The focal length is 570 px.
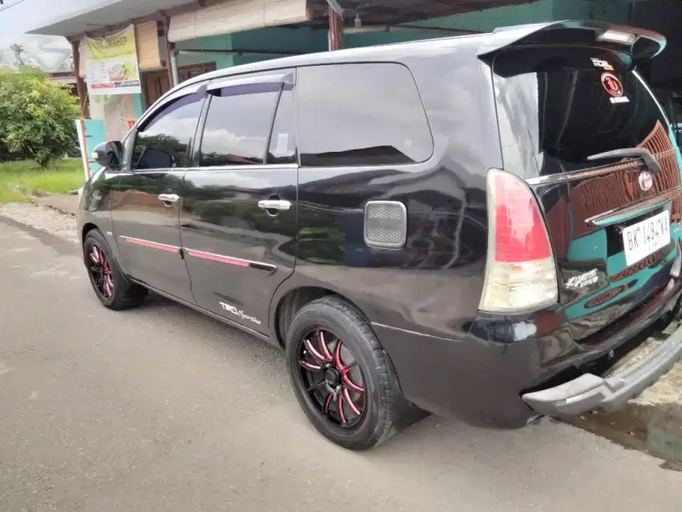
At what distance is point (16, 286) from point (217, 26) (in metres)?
4.55

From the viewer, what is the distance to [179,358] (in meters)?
3.99

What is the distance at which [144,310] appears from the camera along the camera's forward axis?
4.99 m

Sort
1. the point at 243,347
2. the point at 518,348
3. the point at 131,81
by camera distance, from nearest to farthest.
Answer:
the point at 518,348
the point at 243,347
the point at 131,81

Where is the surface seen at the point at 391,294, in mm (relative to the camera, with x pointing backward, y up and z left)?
(-2373, -157, -207)

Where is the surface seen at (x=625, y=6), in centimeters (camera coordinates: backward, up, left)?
(-800, 347, -396)

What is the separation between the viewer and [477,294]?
6.91 feet

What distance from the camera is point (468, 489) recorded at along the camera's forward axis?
255 cm

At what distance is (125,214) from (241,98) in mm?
1596

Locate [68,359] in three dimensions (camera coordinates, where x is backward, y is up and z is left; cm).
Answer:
(-405, -73, 192)

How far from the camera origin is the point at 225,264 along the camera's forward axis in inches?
130

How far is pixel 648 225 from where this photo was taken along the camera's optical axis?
8.15ft

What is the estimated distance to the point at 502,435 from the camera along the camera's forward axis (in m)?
2.94

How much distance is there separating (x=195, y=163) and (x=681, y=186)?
8.69 ft

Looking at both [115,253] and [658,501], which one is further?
[115,253]

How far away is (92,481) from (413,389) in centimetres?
157

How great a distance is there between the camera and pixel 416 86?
2.31m

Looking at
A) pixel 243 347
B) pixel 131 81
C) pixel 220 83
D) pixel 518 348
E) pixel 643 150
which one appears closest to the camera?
pixel 518 348

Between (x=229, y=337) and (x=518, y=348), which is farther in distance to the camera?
(x=229, y=337)

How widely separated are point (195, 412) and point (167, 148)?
1722 mm

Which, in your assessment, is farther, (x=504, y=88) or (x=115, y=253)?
(x=115, y=253)

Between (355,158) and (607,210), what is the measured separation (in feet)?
3.44

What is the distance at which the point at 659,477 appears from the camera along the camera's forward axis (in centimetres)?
256
